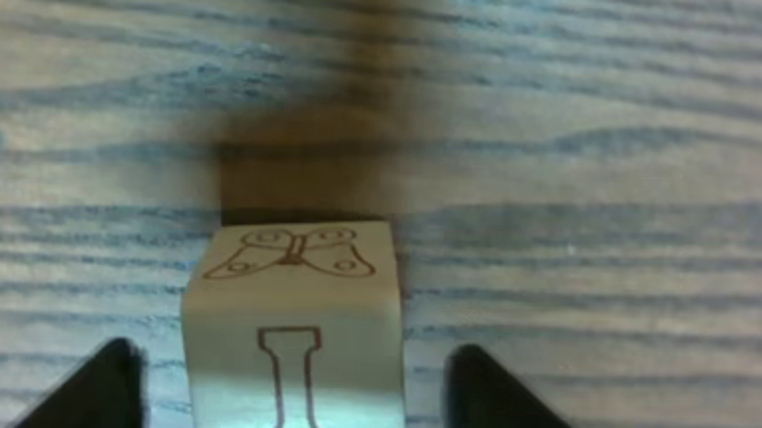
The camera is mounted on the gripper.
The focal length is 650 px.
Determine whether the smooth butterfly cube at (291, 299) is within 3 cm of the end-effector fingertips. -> Yes
